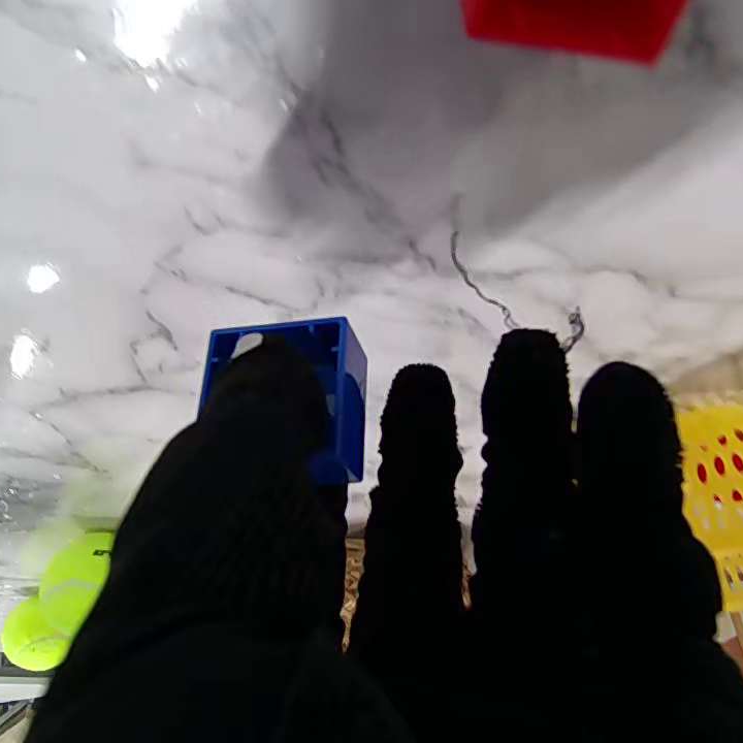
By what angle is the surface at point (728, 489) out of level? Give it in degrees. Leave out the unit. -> 73
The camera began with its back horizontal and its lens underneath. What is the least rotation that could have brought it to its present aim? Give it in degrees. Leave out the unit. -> 58
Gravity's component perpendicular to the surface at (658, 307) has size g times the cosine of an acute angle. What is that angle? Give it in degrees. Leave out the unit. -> 0
